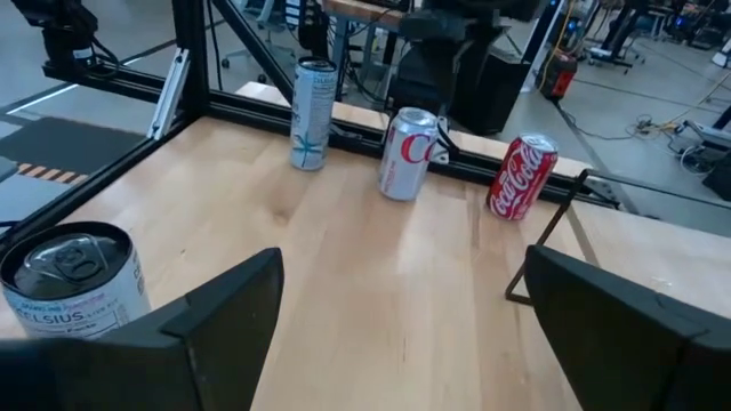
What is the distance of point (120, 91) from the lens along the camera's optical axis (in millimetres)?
661

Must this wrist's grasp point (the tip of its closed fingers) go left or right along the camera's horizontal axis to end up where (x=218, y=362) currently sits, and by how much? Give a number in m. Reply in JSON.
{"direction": "left", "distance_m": 0.038}

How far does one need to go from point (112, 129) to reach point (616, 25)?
561.9 cm

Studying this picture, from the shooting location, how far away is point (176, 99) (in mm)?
584

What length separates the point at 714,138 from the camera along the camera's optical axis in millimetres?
3289

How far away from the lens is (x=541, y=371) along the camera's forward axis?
36.0cm

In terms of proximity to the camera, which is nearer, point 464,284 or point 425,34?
point 425,34

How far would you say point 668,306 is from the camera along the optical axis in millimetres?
69

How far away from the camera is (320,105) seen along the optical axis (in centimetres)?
50.3

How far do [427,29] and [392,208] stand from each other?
254 mm

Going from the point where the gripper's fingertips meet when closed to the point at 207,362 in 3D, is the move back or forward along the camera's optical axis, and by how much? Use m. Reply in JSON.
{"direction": "back", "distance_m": 0.044}

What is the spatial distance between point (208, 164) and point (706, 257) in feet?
1.88

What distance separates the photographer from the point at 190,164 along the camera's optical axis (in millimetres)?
528

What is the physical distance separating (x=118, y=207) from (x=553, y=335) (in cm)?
48.8

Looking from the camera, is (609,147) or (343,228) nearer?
(343,228)

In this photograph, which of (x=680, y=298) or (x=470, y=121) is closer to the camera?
(x=680, y=298)

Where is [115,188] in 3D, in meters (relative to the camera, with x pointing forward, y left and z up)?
(0.463, 0.313, 0.019)

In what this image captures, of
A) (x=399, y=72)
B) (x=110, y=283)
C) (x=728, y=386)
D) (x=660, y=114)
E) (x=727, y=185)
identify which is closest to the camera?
(x=728, y=386)

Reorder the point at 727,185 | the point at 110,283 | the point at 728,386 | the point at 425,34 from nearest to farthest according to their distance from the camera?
the point at 728,386 < the point at 110,283 < the point at 425,34 < the point at 727,185

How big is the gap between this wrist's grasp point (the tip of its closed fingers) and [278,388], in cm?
25.2

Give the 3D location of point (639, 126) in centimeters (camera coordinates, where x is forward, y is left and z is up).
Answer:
(351.1, -264.4, 74.4)

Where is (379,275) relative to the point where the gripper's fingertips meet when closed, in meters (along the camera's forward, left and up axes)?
(0.316, -0.008, -0.064)

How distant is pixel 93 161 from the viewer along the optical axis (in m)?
1.78

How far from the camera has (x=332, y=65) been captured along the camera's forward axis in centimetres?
49.6

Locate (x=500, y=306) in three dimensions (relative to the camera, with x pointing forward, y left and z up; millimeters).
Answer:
(419, -156, -117)

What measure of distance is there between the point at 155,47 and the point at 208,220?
353.7cm

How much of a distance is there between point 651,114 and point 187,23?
4.68 meters
